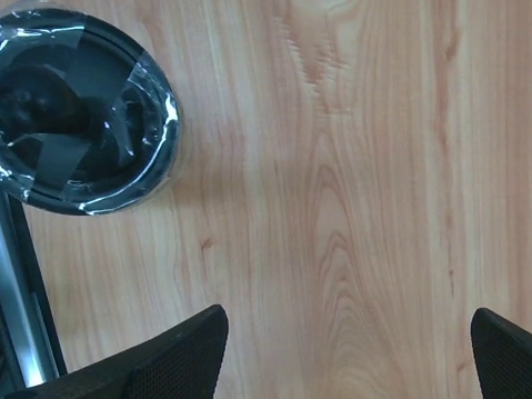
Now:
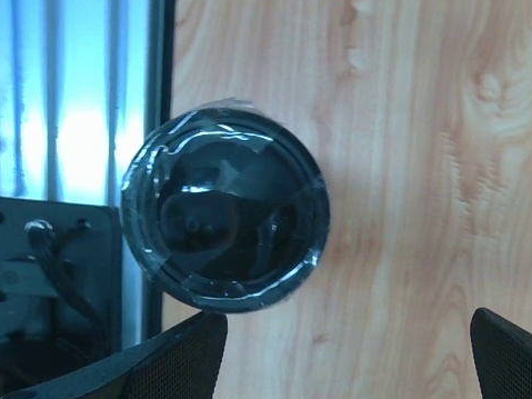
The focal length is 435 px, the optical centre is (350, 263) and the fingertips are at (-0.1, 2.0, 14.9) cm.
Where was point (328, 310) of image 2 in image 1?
[208, 213]
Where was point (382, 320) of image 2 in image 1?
[263, 213]
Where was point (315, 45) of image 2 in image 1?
out of view
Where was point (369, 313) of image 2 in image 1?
[248, 209]
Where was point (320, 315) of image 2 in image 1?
[201, 219]
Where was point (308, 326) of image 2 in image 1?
[192, 233]
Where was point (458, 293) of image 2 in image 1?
[327, 173]
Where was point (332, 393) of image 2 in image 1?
[233, 292]
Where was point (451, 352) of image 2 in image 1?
[335, 230]
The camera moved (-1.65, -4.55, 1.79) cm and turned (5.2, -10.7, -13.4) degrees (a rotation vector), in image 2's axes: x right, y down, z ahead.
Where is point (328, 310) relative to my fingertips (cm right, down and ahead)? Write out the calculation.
Match in image 1: (208, 213)
Lens distortion: small
With the camera's turn undone = (208, 213) rotated by (-5.2, 10.7, 13.4) degrees = (304, 233)
Shift in y = 233 − 310 = -77 px
Pixels from centre = 233 − 263 = -30 px
Depth = (focal length × move down − pixels from centre × move ahead) / shift = (435 × (-4.55) − (-30) × 1.79) / (-77) = (-1979.25 − (-53.7)) / (-77) = -1925.55 / (-77) = 25.0 cm
Right of the camera = (x − centre x) × depth / focal length = (328 − 350) × 25.0 / 435 = -1.3 cm
Down from the camera = (y − centre y) × depth / focal length = (310 − 263) × 25.0 / 435 = 2.7 cm
Offset = (right, down, depth) − fingertips = (-1.3, 2.7, 25.0) − (-0.1, 2.0, 14.9) = (-1.2, 0.7, 10.1) cm
Between the fingers? no
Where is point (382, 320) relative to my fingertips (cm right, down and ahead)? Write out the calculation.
Match in image 1: (263, 213)
Lens distortion: small
With the camera's turn undone = (263, 213) rotated by (-5.2, 10.7, 13.4) degrees = (354, 244)
Shift in y = 244 − 320 = -76 px
Pixels from centre = 244 − 263 = -19 px
Depth = (focal length × move down − pixels from centre × move ahead) / shift = (435 × (-4.55) − (-19) × 1.79) / (-76) = (-1979.25 − (-34.01)) / (-76) = -1945.24 / (-76) = 25.6 cm
Right of the camera = (x − centre x) × depth / focal length = (382 − 350) × 25.6 / 435 = 1.9 cm
Down from the camera = (y − centre y) × depth / focal length = (320 − 263) × 25.6 / 435 = 3.4 cm
Offset = (right, down, depth) − fingertips = (1.9, 3.4, 25.6) − (-0.1, 2.0, 14.9) = (2.0, 1.4, 10.7) cm
Between the fingers? no
